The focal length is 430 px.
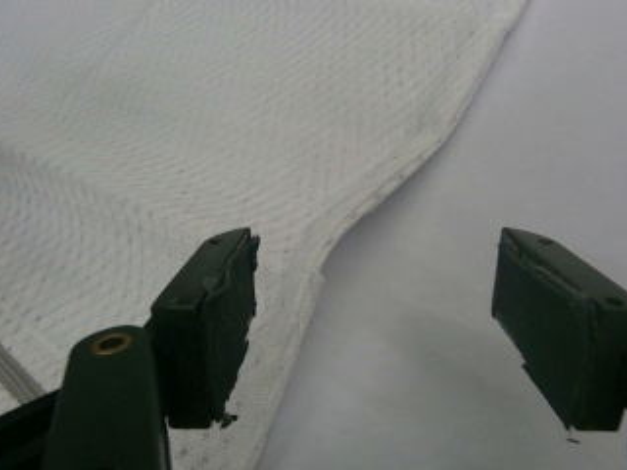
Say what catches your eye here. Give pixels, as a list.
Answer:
- mesh bag [167,126]

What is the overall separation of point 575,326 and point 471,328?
0.070m

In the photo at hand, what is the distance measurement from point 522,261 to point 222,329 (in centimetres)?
6.2

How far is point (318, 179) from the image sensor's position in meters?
0.175

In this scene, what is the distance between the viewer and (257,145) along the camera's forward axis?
189mm

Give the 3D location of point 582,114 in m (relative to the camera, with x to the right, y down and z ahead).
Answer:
(0.110, -0.049, 0.167)

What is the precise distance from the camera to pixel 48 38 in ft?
0.842

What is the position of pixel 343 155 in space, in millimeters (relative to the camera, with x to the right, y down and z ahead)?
(13, -33, 178)

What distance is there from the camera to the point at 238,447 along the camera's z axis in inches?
5.23

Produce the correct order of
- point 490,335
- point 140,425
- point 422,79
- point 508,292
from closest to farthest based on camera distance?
point 140,425 < point 508,292 < point 490,335 < point 422,79

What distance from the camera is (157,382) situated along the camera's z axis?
6.4cm

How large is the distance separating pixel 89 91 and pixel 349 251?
16.8cm

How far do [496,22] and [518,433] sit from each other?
179mm

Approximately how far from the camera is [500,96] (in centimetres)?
17.7

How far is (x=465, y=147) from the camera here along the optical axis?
16.9cm

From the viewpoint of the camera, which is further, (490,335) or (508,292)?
(490,335)

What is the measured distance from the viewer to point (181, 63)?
22.4cm

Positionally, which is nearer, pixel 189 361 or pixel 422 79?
pixel 189 361
